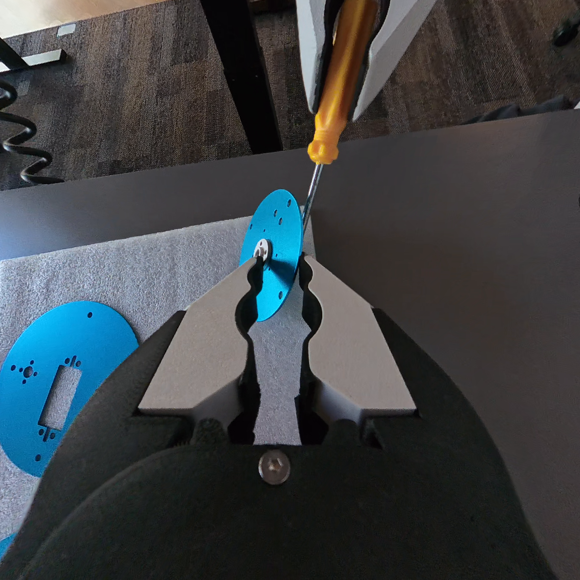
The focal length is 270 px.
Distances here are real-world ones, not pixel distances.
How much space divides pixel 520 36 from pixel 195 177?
1551 mm

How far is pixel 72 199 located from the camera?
0.775ft

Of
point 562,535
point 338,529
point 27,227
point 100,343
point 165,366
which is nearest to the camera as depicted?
point 338,529

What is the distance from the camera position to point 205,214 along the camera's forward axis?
212 millimetres

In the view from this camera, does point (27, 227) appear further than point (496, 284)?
Yes

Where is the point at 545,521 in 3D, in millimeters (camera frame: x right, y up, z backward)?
(130, -117, -144)

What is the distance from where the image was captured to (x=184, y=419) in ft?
0.208

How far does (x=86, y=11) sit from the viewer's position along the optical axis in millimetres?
1432

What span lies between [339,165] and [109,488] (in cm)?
22.0

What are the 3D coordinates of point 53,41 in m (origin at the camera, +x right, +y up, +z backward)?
(-1.325, 1.402, -1.408)

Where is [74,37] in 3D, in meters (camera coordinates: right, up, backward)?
(-1.190, 1.400, -1.390)

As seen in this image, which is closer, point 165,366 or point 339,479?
point 339,479

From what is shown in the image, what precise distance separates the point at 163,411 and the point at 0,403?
0.233 m

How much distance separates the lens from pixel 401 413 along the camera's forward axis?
65 millimetres

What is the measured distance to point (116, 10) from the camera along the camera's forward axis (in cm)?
139.1

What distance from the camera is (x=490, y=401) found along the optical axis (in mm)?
159

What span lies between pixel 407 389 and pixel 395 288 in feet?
0.393

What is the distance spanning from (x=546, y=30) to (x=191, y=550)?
5.721 feet

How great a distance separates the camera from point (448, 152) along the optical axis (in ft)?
0.643

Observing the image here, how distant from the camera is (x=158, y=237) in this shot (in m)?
0.212

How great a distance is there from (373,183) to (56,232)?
274 millimetres

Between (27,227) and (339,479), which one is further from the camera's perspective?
(27,227)

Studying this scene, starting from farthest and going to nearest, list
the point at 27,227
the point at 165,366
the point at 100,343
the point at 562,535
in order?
the point at 27,227 → the point at 100,343 → the point at 562,535 → the point at 165,366
